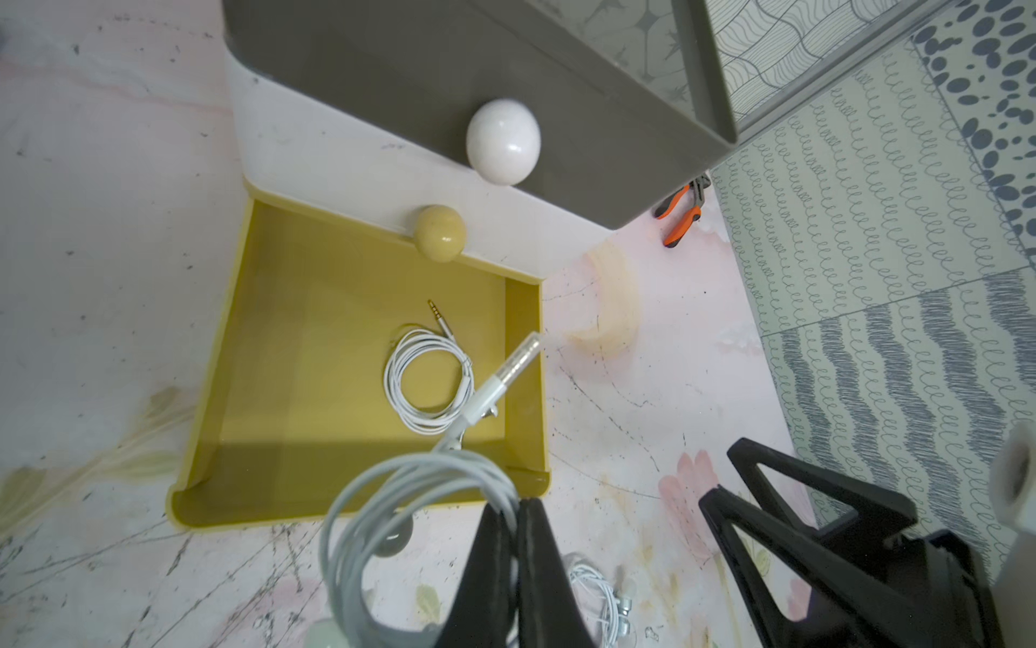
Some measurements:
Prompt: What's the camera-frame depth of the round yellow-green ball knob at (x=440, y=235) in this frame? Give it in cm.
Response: 18.8

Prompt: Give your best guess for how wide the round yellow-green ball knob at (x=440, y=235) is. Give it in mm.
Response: 26

